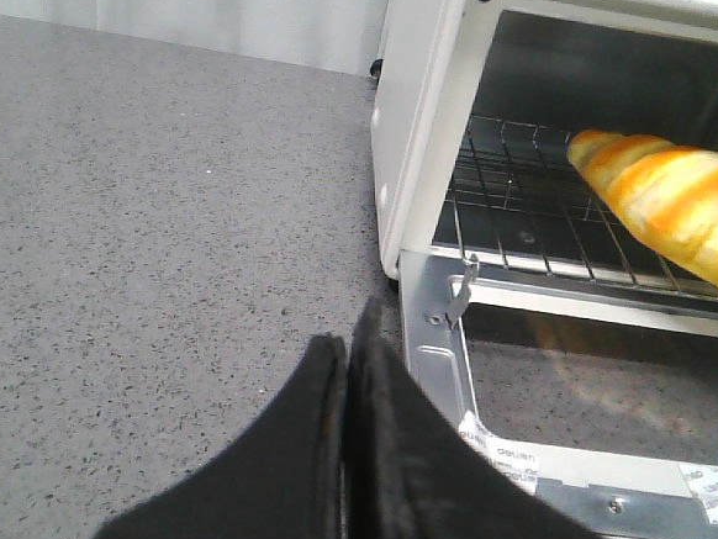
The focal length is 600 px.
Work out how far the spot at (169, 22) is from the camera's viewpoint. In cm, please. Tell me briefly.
The camera sees the spot at (169, 22) at a depth of 66.8 centimeters.

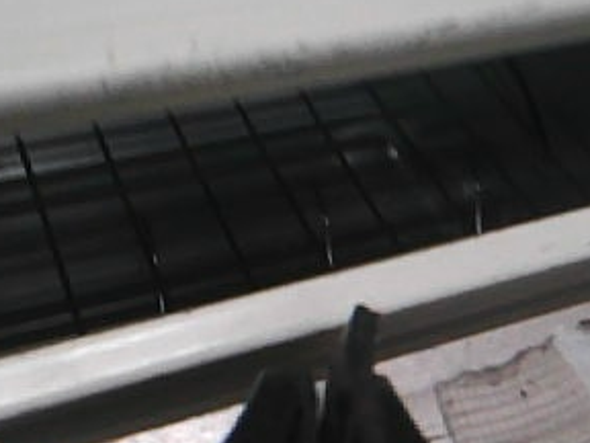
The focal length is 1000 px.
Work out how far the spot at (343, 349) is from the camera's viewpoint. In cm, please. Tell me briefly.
The camera sees the spot at (343, 349) at a depth of 12.7 centimeters.

